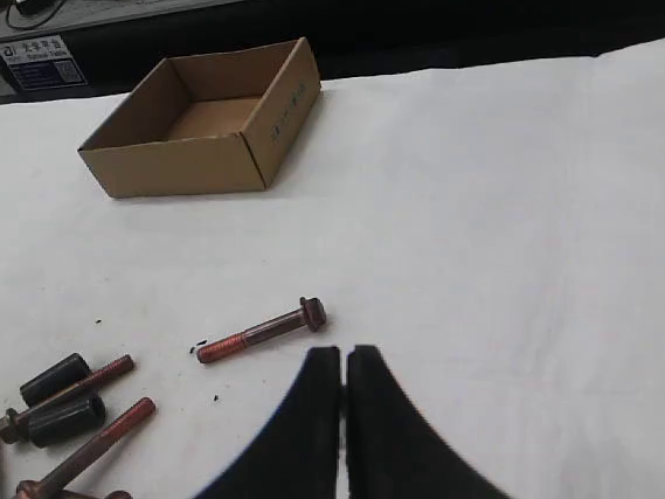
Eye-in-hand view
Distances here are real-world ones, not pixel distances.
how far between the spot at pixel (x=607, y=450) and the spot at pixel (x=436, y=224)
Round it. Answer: 16 cm
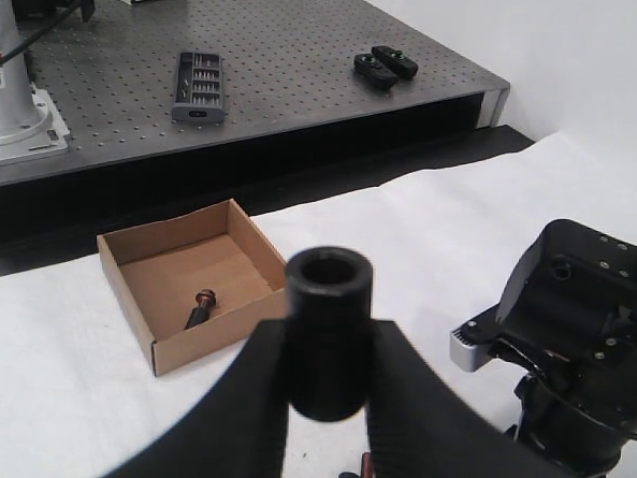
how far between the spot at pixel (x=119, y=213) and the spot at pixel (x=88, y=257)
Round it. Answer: 9 cm
